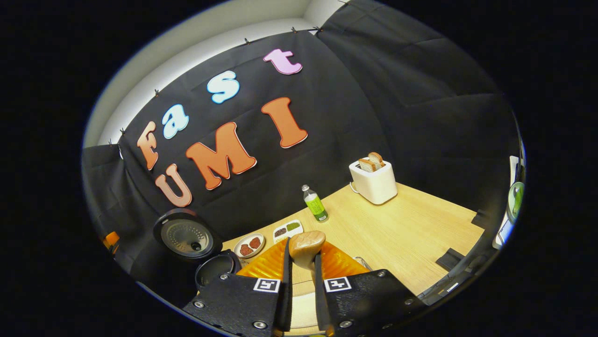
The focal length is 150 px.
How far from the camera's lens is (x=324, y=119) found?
2.565ft

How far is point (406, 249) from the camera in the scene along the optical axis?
0.921 ft

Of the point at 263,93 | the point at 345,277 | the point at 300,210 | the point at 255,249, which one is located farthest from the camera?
the point at 300,210

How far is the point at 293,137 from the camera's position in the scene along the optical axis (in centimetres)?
78.2

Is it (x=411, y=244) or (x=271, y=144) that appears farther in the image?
(x=271, y=144)

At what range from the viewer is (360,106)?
2.573 ft

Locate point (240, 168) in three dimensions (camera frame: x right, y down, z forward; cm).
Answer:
(-33.1, -2.2, 77.4)

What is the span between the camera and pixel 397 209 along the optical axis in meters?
0.450

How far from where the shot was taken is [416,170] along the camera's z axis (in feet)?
2.270

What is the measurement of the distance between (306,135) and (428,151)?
0.693 meters

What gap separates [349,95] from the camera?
2.498 feet

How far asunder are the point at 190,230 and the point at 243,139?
1.874 ft

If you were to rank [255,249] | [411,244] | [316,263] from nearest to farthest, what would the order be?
[316,263]
[411,244]
[255,249]

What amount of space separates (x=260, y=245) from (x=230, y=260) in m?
0.263

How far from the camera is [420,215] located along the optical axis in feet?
1.160

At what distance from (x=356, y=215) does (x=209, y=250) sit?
597 millimetres

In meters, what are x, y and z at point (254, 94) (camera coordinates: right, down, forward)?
(-0.258, -0.483, 0.696)

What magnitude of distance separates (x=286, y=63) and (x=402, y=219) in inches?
41.66

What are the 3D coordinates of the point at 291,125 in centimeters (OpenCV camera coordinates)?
(-5.2, -28.1, 76.6)

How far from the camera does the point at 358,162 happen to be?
646mm

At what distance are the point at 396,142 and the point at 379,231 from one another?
2.073 feet

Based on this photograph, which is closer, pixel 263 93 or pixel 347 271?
pixel 347 271

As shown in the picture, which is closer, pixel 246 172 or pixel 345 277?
pixel 345 277
